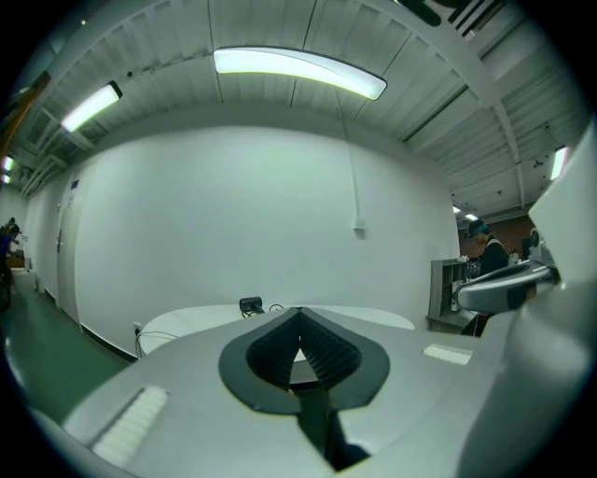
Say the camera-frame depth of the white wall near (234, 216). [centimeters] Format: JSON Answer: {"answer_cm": 90.3}
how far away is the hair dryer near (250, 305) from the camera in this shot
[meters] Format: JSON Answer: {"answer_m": 0.693}
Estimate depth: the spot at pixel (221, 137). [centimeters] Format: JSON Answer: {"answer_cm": 98.9}
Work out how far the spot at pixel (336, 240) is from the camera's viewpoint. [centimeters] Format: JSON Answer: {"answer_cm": 98.0}
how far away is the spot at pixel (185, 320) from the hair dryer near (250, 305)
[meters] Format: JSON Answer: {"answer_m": 0.331}
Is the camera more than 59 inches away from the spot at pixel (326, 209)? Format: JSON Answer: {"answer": false}
